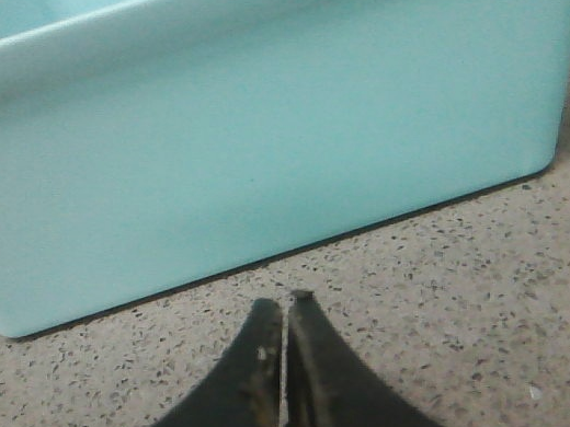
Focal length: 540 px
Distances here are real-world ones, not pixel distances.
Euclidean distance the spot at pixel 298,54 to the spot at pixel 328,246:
7.8 centimetres.
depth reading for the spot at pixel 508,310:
16.6 centimetres.
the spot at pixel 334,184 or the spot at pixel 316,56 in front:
The spot at pixel 316,56.
